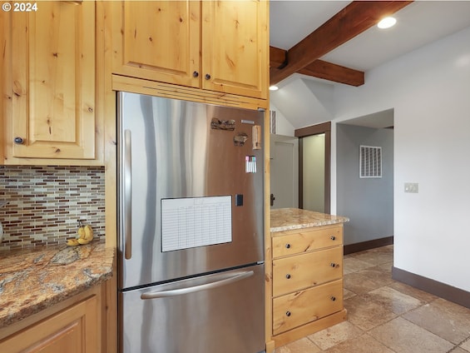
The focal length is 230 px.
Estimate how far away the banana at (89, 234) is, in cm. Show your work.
Opposite edges: (87, 224), (88, 242)
Physical size ≈ 11.1 cm
Apparent size = √((88 − 87)² + (242 − 224)²) = 18 px
Depth = focal length × physical size / apparent size = 230 × 11.1 / 18 = 141.8 cm
